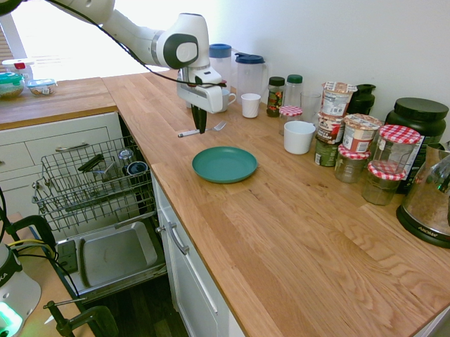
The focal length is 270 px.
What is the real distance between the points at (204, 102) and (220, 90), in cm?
6.0
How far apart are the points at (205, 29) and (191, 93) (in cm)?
18.3
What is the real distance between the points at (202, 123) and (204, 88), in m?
0.148
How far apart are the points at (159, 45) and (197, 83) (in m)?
0.142
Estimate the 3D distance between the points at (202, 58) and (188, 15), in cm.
11.0
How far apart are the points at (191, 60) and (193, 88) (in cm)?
12.3
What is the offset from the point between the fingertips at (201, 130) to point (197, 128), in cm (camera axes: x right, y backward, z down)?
-1.1, 1.0, -0.8
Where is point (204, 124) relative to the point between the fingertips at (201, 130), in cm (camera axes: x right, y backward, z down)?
1.1, 2.2, -1.8
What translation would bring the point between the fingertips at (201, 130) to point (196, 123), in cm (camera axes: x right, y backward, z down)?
-1.5, 1.7, -2.3
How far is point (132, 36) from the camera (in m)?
0.701
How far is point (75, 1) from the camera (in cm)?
47.9
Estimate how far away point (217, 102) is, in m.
0.784
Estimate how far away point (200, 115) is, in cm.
86.5
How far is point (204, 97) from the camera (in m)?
0.793
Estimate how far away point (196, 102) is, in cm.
83.9
